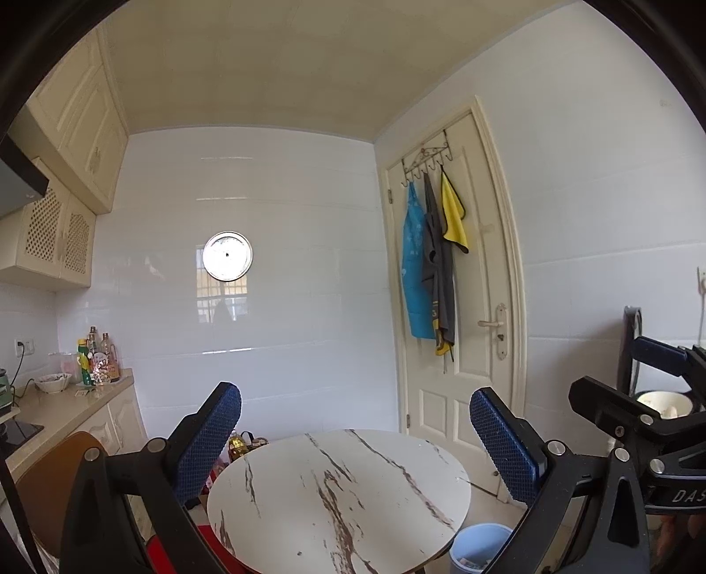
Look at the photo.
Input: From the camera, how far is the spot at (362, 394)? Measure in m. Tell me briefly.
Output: In this image, the depth of the spot at (362, 394) is roughly 1.73 m.
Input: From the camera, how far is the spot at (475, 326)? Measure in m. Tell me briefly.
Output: In this image, the depth of the spot at (475, 326) is roughly 1.15 m.
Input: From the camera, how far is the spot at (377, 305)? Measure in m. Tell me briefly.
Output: In this image, the depth of the spot at (377, 305) is roughly 1.79 m.
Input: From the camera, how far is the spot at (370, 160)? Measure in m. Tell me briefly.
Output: In this image, the depth of the spot at (370, 160) is roughly 1.81 m.
